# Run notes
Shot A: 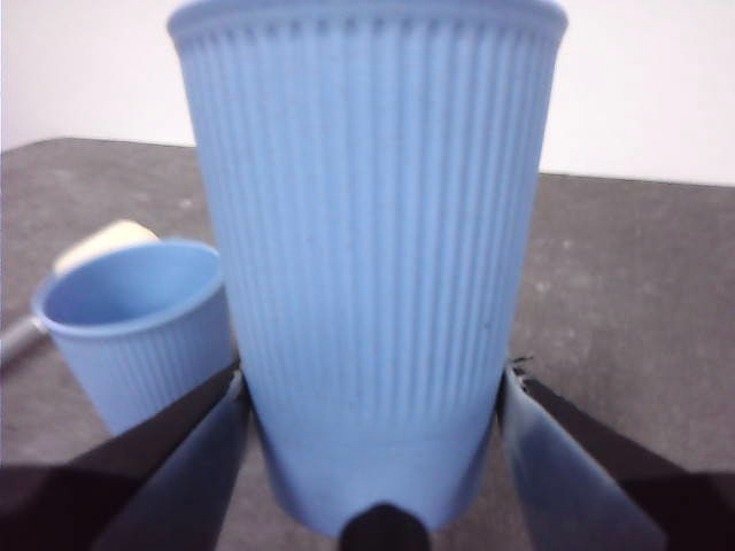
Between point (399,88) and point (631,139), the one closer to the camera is point (399,88).
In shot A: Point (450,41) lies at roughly 6.9 centimeters from the camera.
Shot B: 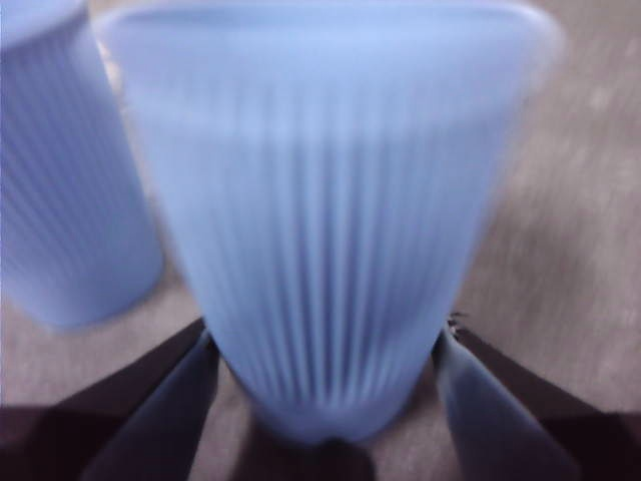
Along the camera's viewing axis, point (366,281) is 8.3 centimeters out.
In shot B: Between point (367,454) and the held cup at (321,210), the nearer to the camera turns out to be the held cup at (321,210).
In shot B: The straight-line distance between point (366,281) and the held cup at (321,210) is 1.7 centimeters.
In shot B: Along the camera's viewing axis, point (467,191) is 8.6 centimeters out.
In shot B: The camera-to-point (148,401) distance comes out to 8.5 centimeters.
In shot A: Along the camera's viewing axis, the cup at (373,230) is 8.0 centimeters out.
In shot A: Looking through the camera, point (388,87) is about 7.0 centimeters away.
